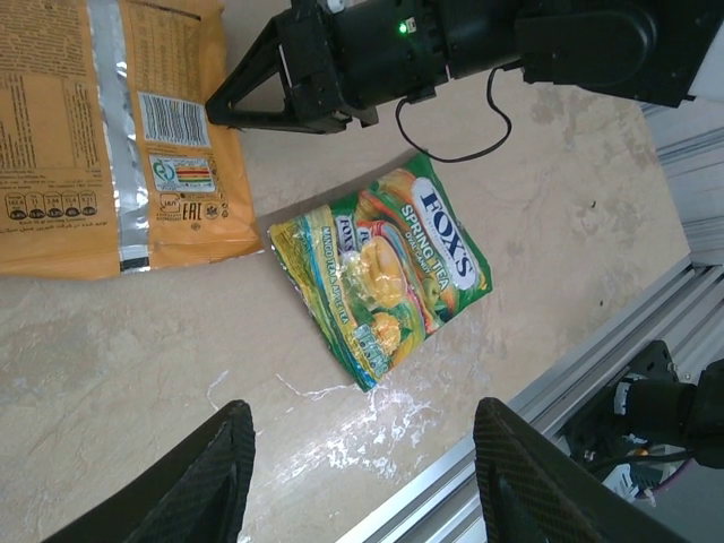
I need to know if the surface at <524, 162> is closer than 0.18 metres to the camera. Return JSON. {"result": false}
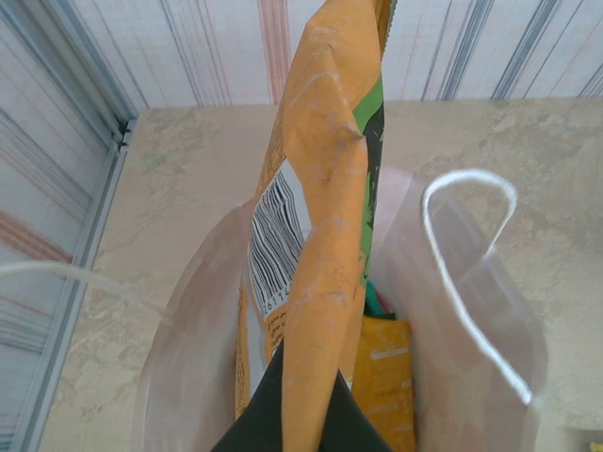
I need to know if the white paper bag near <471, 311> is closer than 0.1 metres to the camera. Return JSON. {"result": false}
